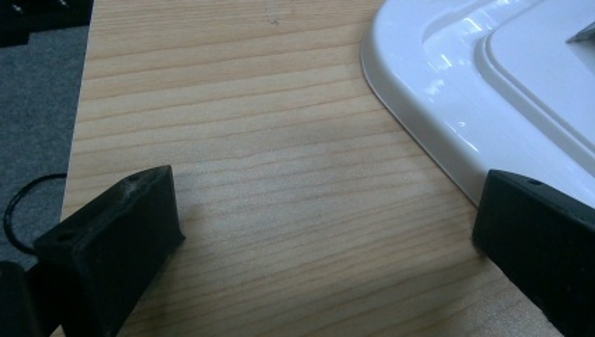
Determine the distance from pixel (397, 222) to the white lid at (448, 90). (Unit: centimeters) Around 5.0 centimeters.
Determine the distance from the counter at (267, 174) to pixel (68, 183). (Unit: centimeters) Around 7.0 centimeters.
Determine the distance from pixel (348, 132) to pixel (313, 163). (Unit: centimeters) Around 1.9 centimeters.
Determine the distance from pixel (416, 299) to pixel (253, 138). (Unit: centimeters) Around 7.6 centimeters.
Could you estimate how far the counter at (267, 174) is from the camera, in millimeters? The counter at (267, 174) sits about 108 millimeters away.
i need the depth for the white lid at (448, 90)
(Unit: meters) About 0.107 meters from the camera.
